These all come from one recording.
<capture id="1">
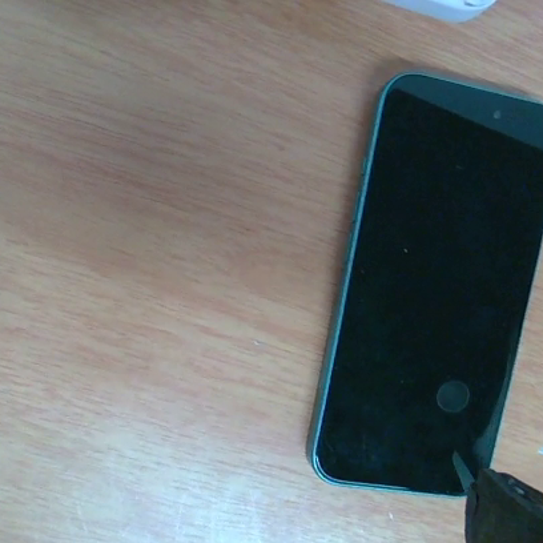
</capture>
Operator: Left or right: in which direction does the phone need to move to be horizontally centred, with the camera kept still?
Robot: Left.
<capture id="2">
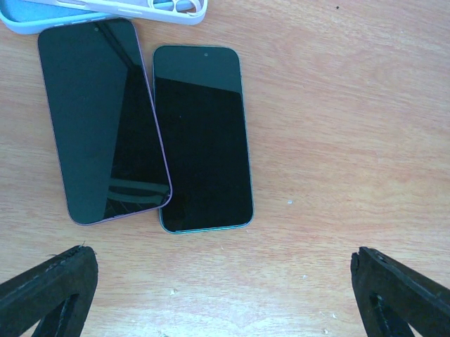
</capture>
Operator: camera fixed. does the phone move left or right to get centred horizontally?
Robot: Right.
